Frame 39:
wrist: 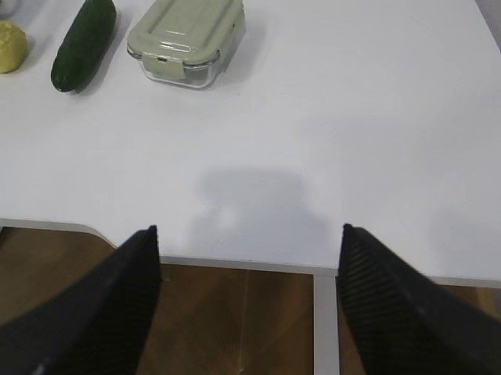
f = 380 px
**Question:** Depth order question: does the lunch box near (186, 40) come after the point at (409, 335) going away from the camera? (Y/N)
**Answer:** Y

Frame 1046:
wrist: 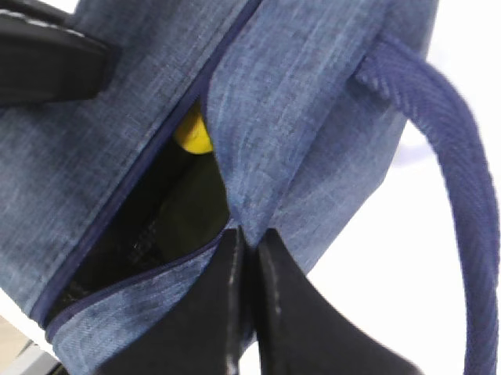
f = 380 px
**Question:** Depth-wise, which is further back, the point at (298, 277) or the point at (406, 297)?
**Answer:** The point at (406, 297)

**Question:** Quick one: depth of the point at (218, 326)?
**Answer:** 6.9 centimetres

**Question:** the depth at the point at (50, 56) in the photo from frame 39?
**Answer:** 47.9 centimetres

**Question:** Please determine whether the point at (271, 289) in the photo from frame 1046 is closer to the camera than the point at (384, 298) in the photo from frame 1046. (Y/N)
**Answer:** Y

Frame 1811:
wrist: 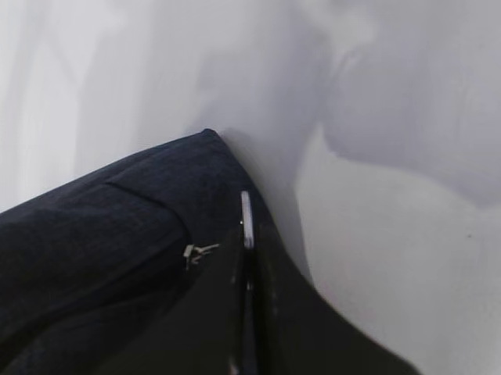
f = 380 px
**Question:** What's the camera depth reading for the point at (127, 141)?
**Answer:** 27.3 centimetres

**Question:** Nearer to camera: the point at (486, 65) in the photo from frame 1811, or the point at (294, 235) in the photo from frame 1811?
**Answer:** The point at (486, 65) in the photo from frame 1811

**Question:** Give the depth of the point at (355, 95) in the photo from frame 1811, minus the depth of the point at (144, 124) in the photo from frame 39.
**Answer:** -25.0 centimetres

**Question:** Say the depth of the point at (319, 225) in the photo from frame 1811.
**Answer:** 17.3 centimetres

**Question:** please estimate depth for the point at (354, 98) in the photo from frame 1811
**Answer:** 16.3 centimetres

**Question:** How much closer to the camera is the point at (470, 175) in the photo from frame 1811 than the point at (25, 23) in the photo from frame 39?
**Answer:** 38.5 centimetres

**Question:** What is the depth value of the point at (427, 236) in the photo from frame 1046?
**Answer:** 30.8 centimetres

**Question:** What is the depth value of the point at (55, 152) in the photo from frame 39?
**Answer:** 39.0 centimetres

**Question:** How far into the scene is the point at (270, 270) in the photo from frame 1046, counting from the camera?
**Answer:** 9.0 centimetres

